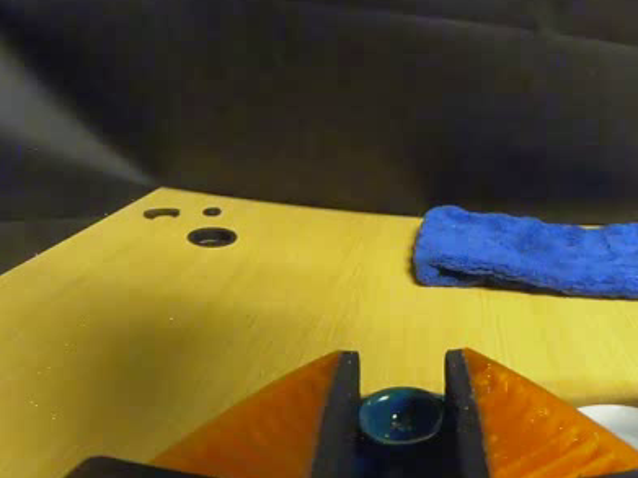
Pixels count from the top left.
Work out how far the dark blue teacup lid at pixel (400, 452) is from the camera's viewpoint.
A. 55.5 centimeters B. 117.6 centimeters C. 26.1 centimeters D. 12.3 centimeters

D.

Work out how far the wooden table at pixel (128, 335) is from the camera's viewpoint.
A. 24.8 centimeters B. 38.8 centimeters

B.

Work out how far the blue towel at pixel (568, 255) is from the camera's viewpoint.
A. 49.9 centimeters B. 80.0 centimeters

A.

Work out how far point (258, 261) is from the camera's viewpoint.
A. 538.5 centimeters B. 114.8 centimeters C. 248.6 centimeters D. 53.0 centimeters

D.

